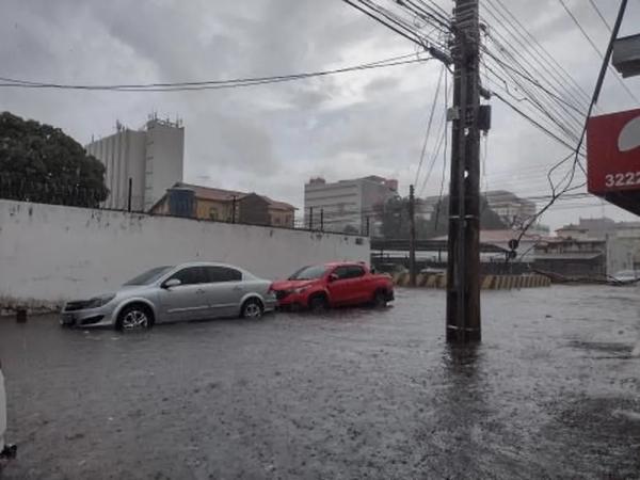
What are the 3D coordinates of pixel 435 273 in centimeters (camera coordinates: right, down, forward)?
(765, 222, 3781)

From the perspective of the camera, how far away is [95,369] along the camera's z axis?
7.93 metres

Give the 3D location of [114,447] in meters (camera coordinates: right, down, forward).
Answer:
(-1.70, 1.72, 4.73)

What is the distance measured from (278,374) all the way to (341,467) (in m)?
3.51

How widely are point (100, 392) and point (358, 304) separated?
12.4 m

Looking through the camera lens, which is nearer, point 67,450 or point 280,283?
point 67,450

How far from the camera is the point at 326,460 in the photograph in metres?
4.49

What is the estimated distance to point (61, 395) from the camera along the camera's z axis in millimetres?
6461

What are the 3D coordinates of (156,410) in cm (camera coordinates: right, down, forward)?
(-168, 175, 588)

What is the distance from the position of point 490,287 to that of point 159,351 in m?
26.4

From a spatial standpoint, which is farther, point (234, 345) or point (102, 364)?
point (234, 345)

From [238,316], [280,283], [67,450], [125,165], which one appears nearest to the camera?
[67,450]

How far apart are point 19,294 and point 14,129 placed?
2270 cm

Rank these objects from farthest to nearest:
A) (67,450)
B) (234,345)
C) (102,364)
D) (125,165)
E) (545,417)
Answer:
(125,165)
(234,345)
(102,364)
(545,417)
(67,450)

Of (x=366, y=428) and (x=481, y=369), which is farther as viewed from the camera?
(x=481, y=369)

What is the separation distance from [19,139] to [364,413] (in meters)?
33.8

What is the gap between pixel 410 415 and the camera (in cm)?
582

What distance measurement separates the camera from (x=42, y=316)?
1510 cm

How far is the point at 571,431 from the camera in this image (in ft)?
17.5

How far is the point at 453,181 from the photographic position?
11.1 meters

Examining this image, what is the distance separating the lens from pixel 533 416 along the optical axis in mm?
5871

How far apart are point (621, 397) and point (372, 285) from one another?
1195 cm

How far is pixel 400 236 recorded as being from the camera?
7169 centimetres
